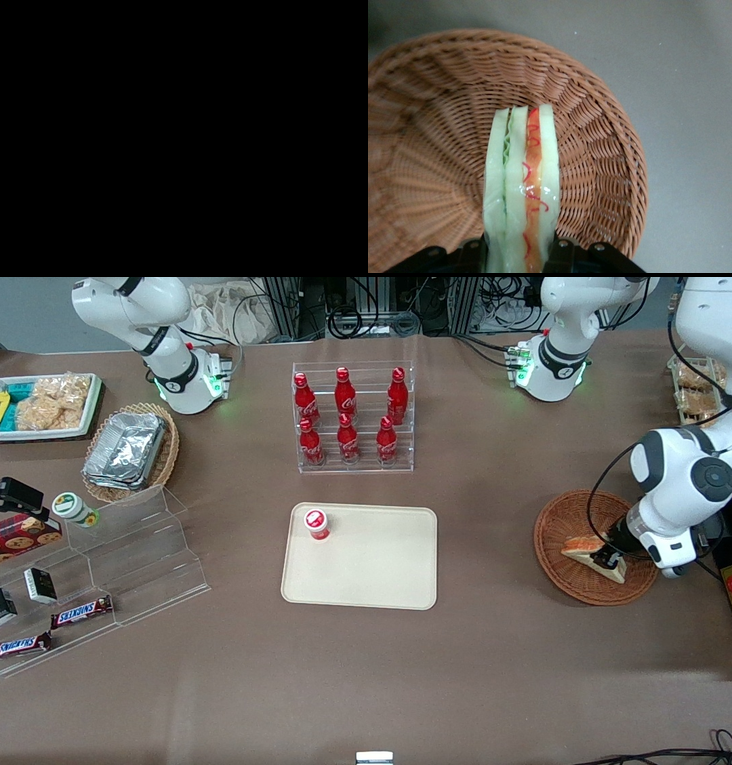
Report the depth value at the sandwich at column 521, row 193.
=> 5.0 inches.
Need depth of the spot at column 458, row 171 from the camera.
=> 9.2 inches.
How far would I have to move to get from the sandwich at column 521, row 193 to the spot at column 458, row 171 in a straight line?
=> 5.3 inches.
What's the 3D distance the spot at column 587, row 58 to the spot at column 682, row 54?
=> 4.2 inches.
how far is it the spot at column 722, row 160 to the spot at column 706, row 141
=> 1.3 inches.
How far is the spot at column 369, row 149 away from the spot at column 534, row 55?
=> 6.6 inches.
